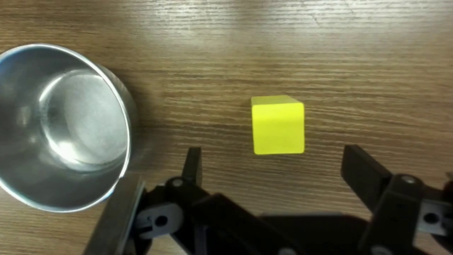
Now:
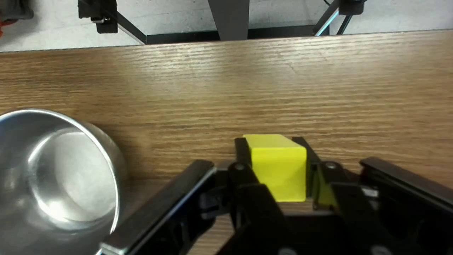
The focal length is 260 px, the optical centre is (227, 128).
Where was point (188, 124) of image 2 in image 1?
[201, 73]
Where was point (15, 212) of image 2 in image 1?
[28, 149]
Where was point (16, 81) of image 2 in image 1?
[24, 17]
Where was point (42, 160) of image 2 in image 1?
[53, 102]
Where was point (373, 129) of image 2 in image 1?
[392, 91]
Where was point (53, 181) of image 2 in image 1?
[64, 123]
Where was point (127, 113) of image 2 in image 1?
[138, 58]
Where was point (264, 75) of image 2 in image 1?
[285, 25]
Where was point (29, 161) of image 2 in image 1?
[40, 102]
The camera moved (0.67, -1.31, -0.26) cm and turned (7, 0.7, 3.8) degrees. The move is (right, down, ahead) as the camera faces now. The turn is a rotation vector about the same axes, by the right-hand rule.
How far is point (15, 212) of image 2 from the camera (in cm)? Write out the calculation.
Same point in image 1: (28, 149)
Lens distortion: small
Corrected for the turn = (28, 149) rotated by (-7, -0.7, -3.8) degrees = (22, 196)
Shift in y = 196 − 212 = -16 px
Pixels from centre = 196 − 128 = 68 px
Depth = (focal length × move down − pixels from centre × move ahead) / shift = (260 × (-1.31) − 68 × (-0.26)) / (-16) = (-340.6 − (-17.68)) / (-16) = -322.92 / (-16) = 20.2 cm
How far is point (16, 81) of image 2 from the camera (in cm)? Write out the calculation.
Same point in image 1: (24, 17)
Lens distortion: small
Corrected for the turn = (24, 17) rotated by (-7, -0.7, -3.8) degrees = (21, 65)
Shift in y = 65 − 81 = -16 px
Pixels from centre = 65 − 128 = -63 px
Depth = (focal length × move down − pixels from centre × move ahead) / shift = (260 × (-1.31) − (-63) × (-0.26)) / (-16) = (-340.6 − 16.38) / (-16) = -356.98 / (-16) = 22.3 cm
